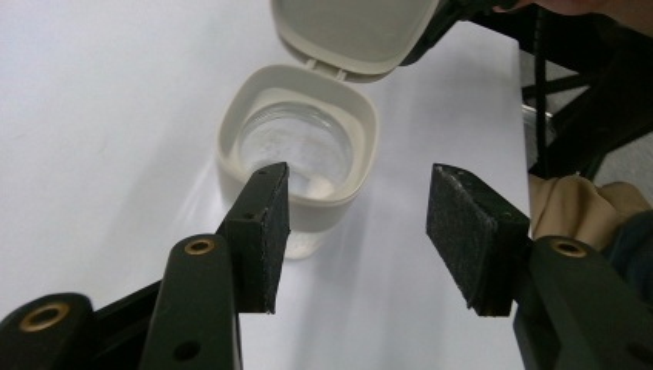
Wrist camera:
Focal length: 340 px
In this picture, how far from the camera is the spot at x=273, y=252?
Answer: 8.6cm
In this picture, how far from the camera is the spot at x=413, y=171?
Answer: 28.9cm
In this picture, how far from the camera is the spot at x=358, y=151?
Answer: 17.9cm
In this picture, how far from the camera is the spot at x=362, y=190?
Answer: 27.0cm
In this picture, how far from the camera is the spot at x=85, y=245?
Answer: 21.1cm
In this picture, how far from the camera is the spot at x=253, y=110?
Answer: 17.6cm
